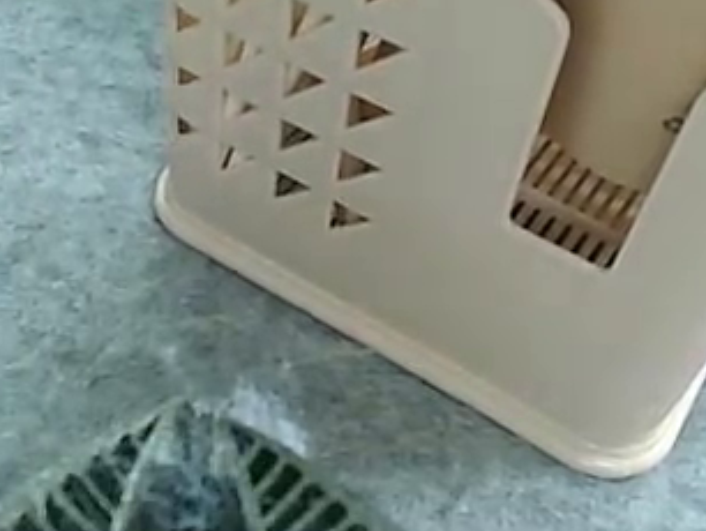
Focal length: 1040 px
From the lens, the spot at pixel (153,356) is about 0.24 meters away.
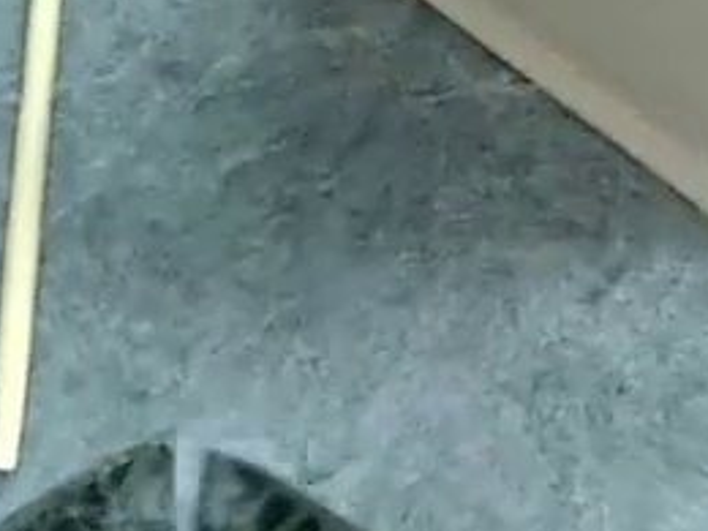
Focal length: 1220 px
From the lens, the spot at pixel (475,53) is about 0.25 meters away.
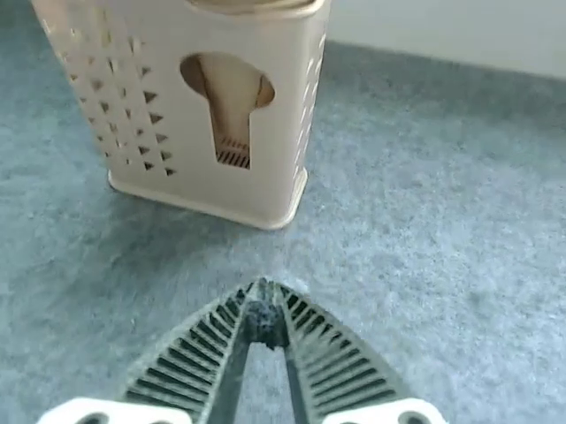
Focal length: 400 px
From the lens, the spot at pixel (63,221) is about 0.27 meters away.
